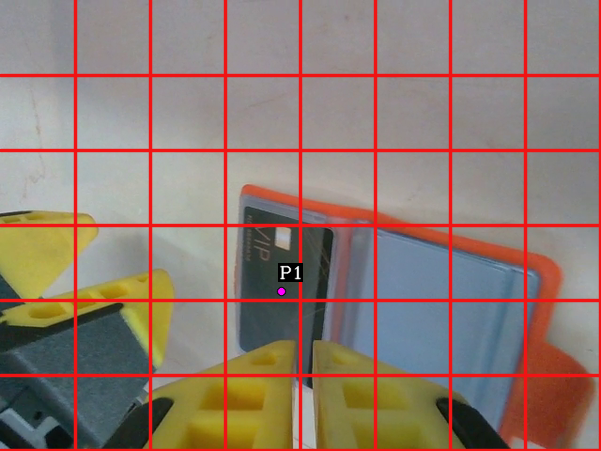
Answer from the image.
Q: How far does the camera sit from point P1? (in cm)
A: 18.7 centimetres
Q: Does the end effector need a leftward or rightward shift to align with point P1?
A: left
